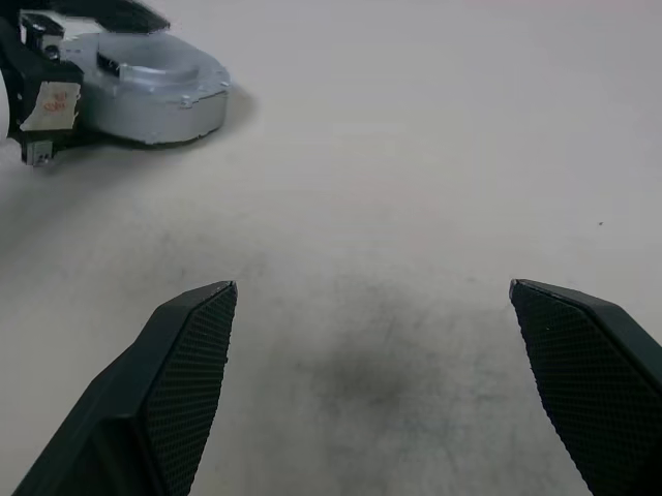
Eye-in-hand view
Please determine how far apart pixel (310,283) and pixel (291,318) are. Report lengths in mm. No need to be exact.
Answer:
18 millimeters
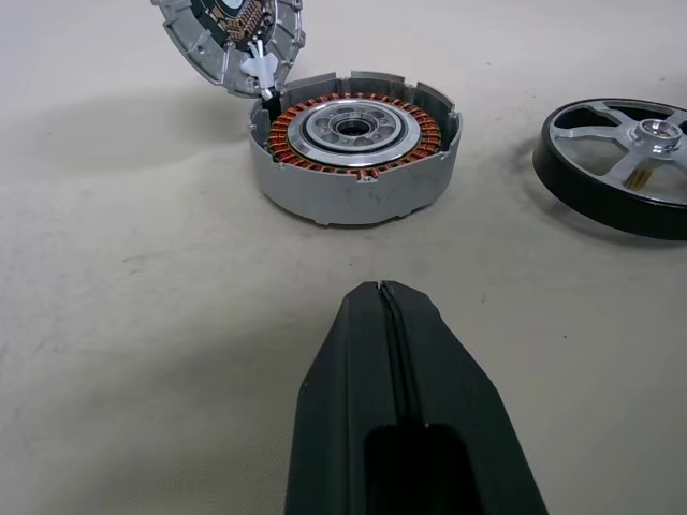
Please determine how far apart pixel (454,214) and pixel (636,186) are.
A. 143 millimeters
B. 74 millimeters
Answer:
B. 74 millimeters
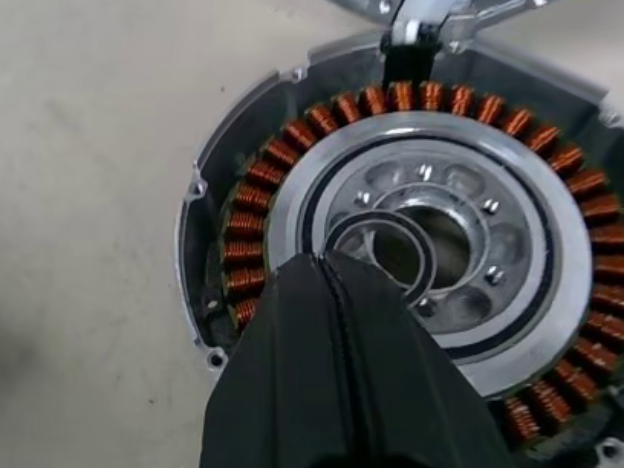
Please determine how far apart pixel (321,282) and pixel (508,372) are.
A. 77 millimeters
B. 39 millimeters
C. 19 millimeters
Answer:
B. 39 millimeters
